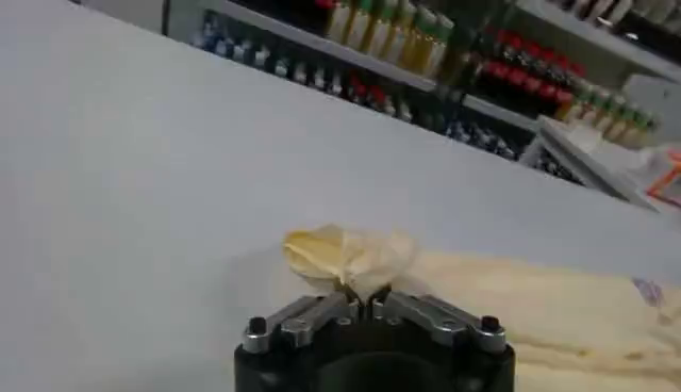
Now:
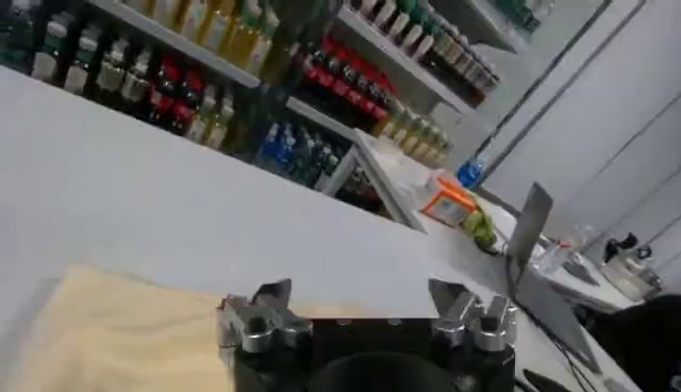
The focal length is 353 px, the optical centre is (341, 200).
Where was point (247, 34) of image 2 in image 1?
[423, 42]
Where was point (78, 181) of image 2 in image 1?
[386, 161]
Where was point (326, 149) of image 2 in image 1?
[500, 142]
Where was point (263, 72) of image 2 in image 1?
[439, 76]
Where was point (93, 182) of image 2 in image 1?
[393, 161]
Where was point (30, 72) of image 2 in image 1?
hidden
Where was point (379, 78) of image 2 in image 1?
[557, 59]
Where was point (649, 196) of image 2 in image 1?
out of view
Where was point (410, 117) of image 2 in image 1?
[600, 96]
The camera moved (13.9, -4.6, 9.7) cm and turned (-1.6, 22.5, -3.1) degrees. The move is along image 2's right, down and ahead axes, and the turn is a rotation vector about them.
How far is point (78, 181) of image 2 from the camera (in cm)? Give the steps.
Same point in image 1: (386, 161)
Lens distortion: small
Without the rotation = (386, 161) rotated by (1.6, -22.5, 3.1) degrees = (247, 148)
Disparity in x = 247 - 78 = 169 px
Pixels from centre = 247 - 341 = -94 px
Depth = (focal length * move right - pixels from centre * move ahead) / disparity = (353 * 13.9 - (-94) * 9.7) / 169 = (4906.7 - (-911.8)) / 169 = 5818.5 / 169 = 34.4 cm
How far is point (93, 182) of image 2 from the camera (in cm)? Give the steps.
Same point in image 1: (393, 161)
Lens distortion: small
Without the rotation = (393, 161) rotated by (1.6, -22.5, 3.1) degrees = (255, 149)
Disparity in x = 255 - 93 = 162 px
Pixels from centre = 255 - 341 = -86 px
Depth = (focal length * move right - pixels from centre * move ahead) / disparity = (353 * 13.9 - (-86) * 9.7) / 162 = (4906.7 - (-834.2)) / 162 = 5740.9 / 162 = 35.4 cm
